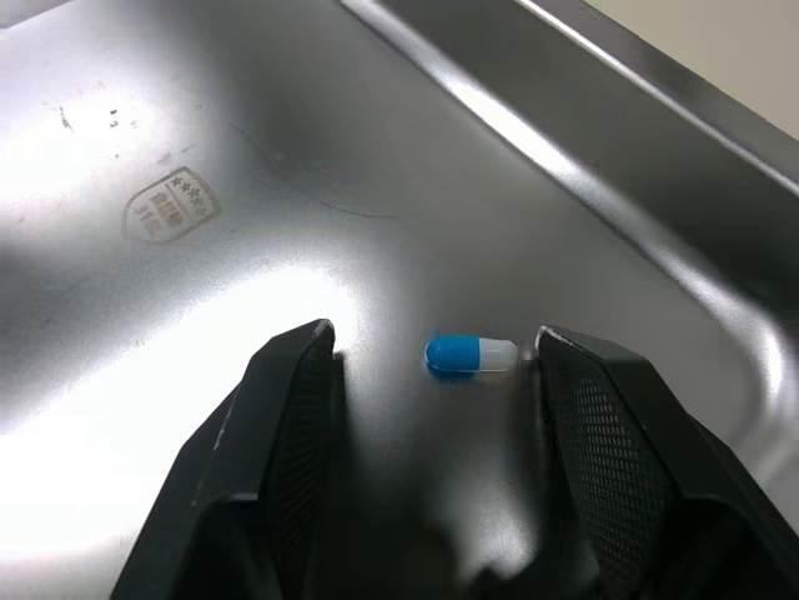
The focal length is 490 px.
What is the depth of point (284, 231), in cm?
12.1
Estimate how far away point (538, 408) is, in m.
0.10
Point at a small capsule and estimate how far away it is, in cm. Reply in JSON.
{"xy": [451, 353], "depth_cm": 10.2}
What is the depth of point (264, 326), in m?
0.11
